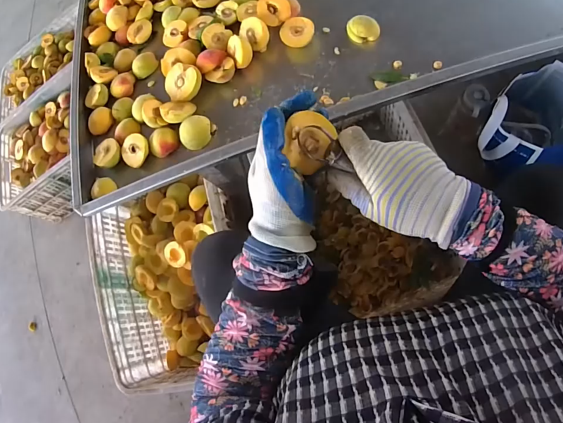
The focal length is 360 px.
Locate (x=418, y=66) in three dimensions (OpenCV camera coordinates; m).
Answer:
(0.253, -0.260, 0.593)

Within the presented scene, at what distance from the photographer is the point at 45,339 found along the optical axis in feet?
3.783

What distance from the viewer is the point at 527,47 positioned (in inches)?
19.52

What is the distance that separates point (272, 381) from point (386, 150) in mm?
262

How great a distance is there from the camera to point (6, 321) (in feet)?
4.032

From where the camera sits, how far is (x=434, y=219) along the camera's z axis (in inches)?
12.39

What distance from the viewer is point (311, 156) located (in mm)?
360

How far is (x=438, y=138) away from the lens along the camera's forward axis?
951 millimetres

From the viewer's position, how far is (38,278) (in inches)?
49.09

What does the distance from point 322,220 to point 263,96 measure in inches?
15.59

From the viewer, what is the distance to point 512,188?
0.849 meters

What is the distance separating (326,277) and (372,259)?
5.19 inches

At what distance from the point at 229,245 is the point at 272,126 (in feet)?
0.658

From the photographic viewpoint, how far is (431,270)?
832mm

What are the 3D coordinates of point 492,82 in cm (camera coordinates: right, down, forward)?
(55.2, -32.6, 78.5)

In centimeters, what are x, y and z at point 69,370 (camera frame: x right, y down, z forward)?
(-78.7, 60.9, 110.3)
